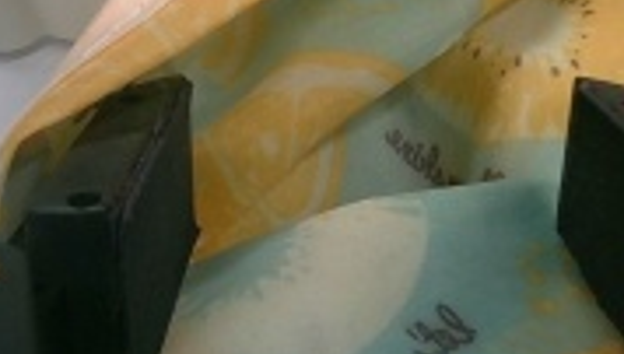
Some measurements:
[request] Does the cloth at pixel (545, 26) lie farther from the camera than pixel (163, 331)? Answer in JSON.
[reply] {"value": true}
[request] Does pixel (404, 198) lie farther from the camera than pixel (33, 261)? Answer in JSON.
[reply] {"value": true}
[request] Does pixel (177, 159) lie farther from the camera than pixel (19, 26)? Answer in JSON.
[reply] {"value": false}
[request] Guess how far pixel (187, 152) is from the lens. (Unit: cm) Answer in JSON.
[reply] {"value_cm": 8.6}
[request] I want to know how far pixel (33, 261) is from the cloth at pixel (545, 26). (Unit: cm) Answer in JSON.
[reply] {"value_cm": 7.7}
